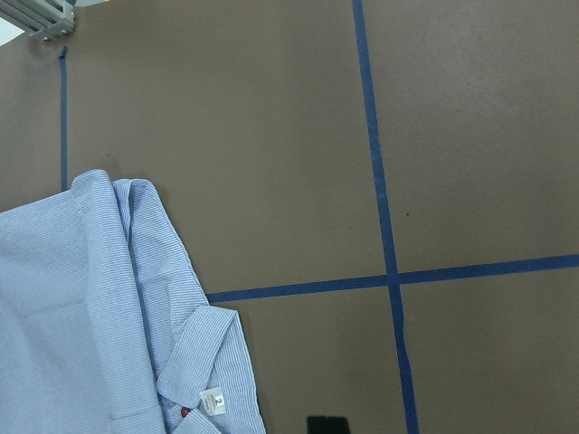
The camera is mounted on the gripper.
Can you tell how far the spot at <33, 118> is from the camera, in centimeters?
about 57.6 centimeters
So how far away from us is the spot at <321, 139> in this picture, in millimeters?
about 422 millimeters
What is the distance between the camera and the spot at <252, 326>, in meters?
about 0.422 meters
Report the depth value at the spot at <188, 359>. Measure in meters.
about 0.439 meters
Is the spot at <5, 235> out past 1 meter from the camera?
no
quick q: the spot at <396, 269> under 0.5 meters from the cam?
yes
